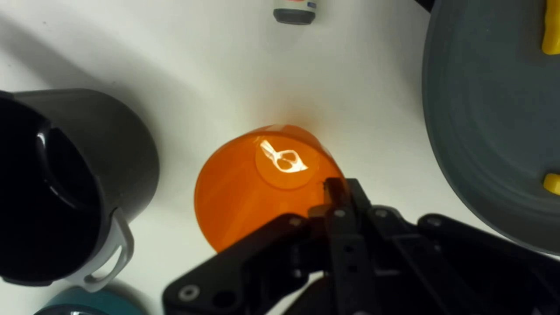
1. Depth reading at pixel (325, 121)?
Close to 238 mm.
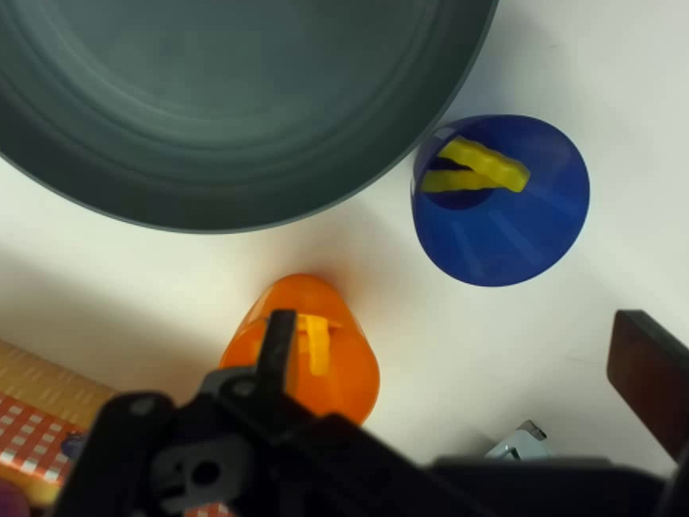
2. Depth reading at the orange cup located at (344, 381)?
Close to 306 mm.
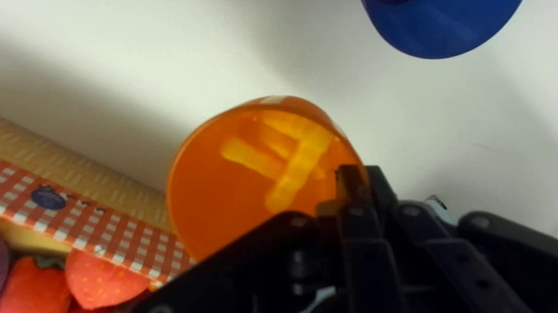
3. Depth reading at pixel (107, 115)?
Close to 288 mm.
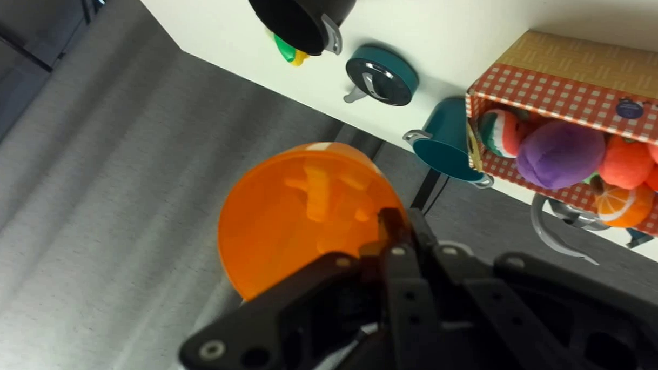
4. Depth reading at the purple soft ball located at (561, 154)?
Close to 360 mm.
